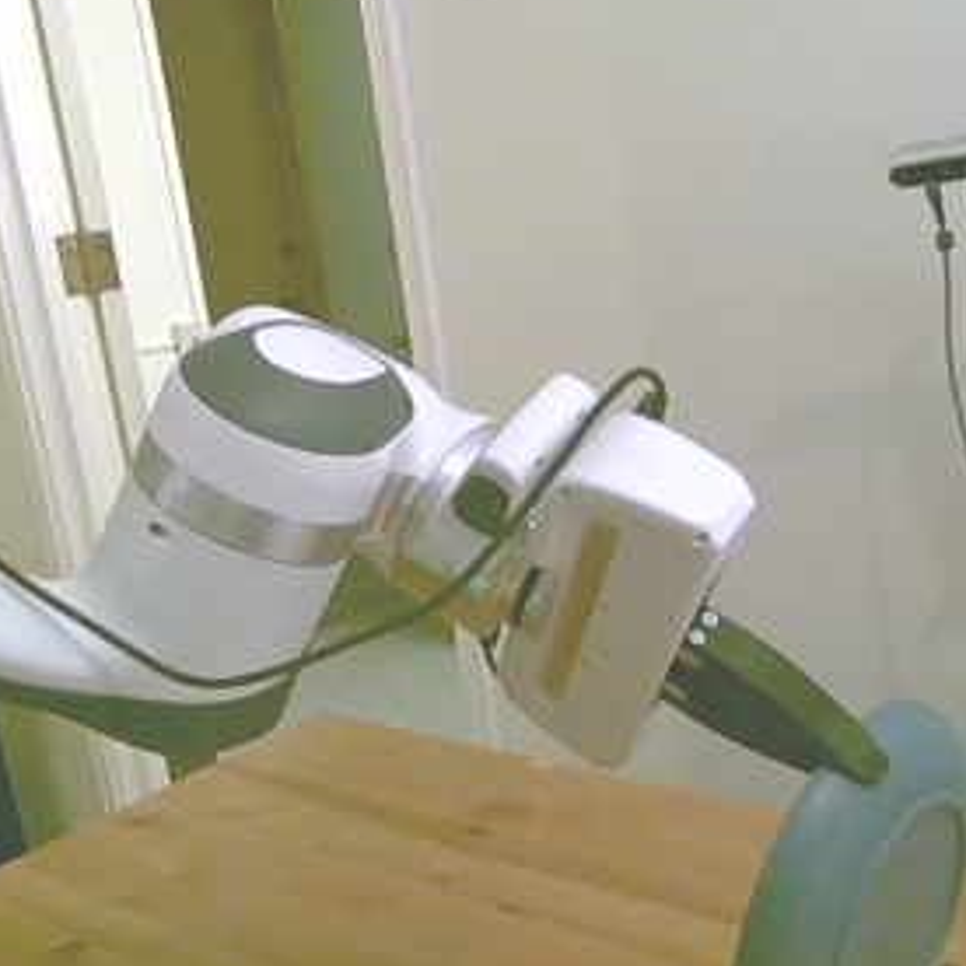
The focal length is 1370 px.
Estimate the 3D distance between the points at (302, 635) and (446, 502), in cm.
8.1
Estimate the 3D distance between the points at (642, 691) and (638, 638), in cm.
3.7
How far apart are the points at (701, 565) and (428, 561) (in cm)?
12.4
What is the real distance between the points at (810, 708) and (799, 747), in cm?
1.9
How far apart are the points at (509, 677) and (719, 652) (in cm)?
12.5
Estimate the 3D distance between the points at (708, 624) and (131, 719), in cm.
23.8
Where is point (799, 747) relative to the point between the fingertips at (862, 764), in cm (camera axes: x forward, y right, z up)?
0.1, -2.6, 0.7
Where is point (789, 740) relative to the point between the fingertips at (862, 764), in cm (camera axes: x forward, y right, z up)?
0.3, -3.1, 1.0
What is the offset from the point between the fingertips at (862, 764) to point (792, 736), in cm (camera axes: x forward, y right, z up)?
-0.3, -3.0, 1.2
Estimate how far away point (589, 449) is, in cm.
53.1
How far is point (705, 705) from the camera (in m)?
0.595
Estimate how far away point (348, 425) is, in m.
0.518
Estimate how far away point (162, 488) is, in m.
0.516
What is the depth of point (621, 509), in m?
0.524
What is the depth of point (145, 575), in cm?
52.6
